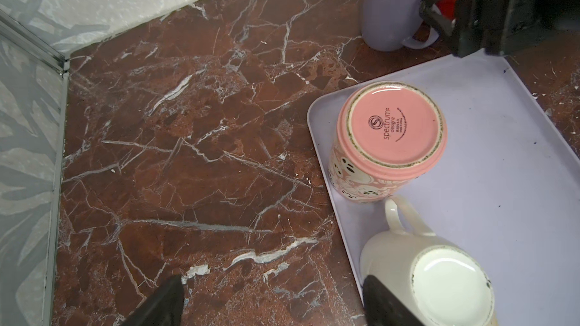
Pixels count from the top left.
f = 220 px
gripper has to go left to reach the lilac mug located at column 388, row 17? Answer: no
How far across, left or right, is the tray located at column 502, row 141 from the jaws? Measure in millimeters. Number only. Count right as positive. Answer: 284
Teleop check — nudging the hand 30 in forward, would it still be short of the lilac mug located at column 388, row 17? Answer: no
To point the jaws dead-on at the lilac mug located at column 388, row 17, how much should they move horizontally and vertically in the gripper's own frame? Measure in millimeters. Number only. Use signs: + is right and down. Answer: 152, -123
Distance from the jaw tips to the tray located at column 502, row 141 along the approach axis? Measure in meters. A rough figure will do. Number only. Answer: 0.19
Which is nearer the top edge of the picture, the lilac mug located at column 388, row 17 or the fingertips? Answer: the lilac mug located at column 388, row 17
